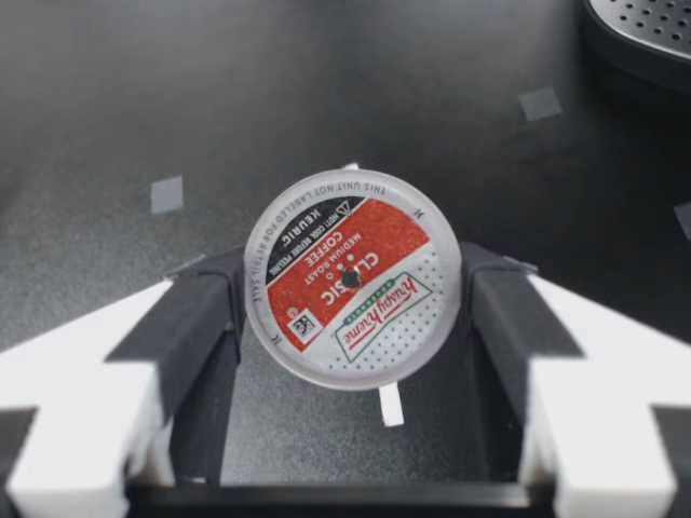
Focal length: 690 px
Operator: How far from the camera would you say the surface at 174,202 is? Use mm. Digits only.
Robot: 395
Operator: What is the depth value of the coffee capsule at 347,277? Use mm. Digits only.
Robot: 122
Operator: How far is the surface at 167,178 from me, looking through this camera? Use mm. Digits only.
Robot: 404
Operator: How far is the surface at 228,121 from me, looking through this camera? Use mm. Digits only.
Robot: 416
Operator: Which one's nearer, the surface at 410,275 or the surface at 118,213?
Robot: surface at 410,275
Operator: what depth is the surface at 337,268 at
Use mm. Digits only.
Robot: 122
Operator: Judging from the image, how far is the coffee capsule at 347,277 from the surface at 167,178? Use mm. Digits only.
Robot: 305
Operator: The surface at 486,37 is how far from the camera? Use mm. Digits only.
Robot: 407
